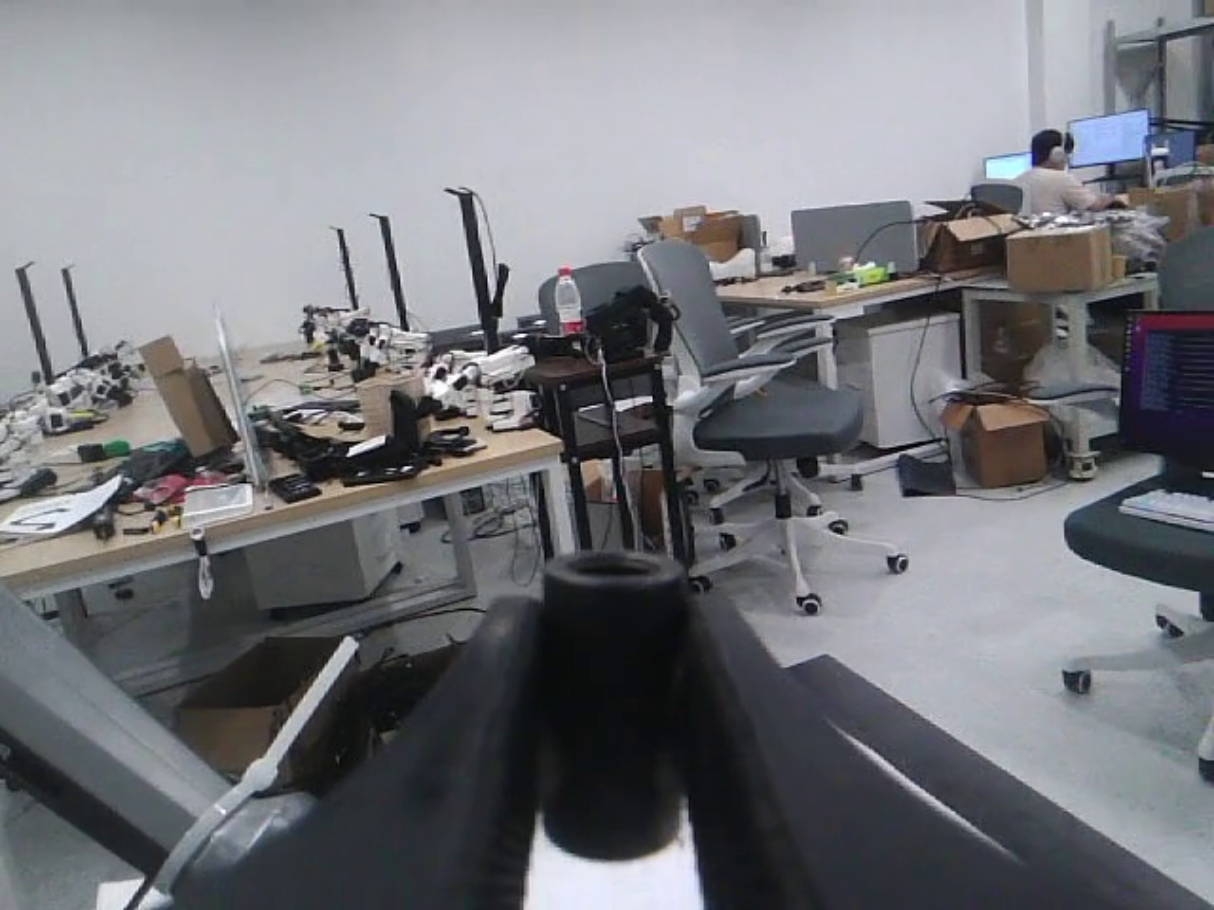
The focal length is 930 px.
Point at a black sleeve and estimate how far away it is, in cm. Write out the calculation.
Position in the image: (611, 759)
Edges: (541, 704), (672, 709)
Apparent size = √((672 − 541)² + (709 − 704)²) = 131 px
True size ≈ 1.5 cm
Depth = focal length × true size ÷ apparent size = 930 × 1.5 ÷ 131 = 10.6 cm
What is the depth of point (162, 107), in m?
3.824
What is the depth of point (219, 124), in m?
3.912
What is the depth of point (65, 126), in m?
3.714
